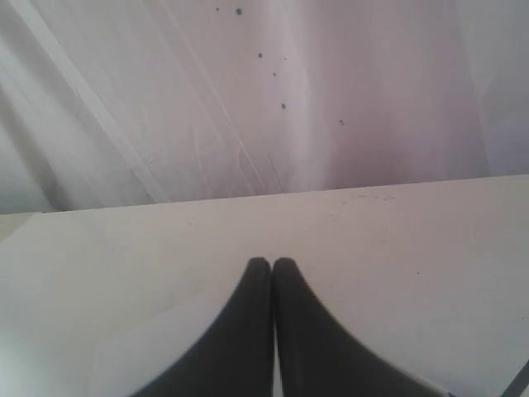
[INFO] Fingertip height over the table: 338 mm.
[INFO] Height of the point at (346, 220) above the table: 0 mm.
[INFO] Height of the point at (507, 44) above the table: 172 mm.
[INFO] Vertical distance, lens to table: 423 mm.
